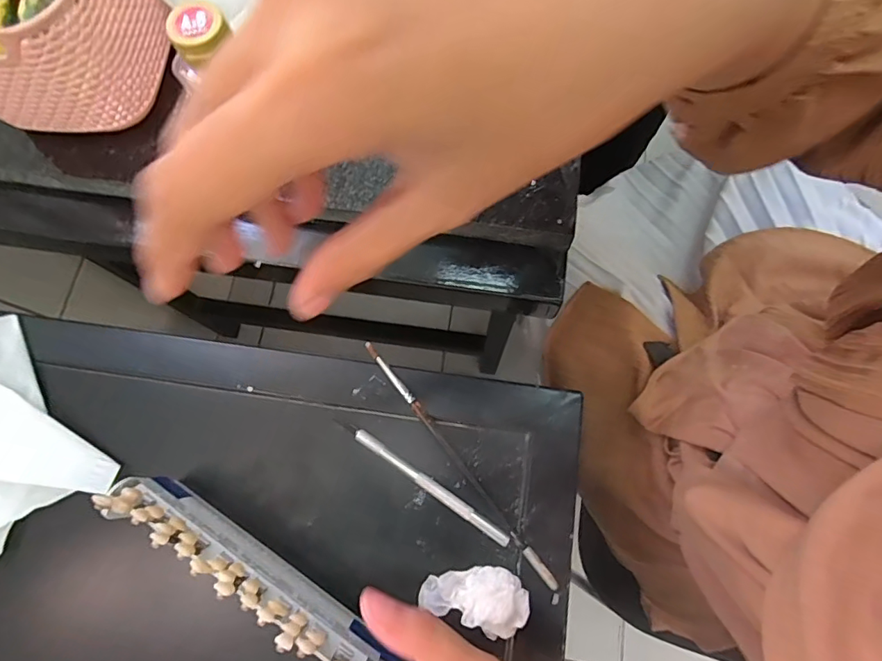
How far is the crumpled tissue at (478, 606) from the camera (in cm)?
28.7
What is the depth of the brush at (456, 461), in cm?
31.7
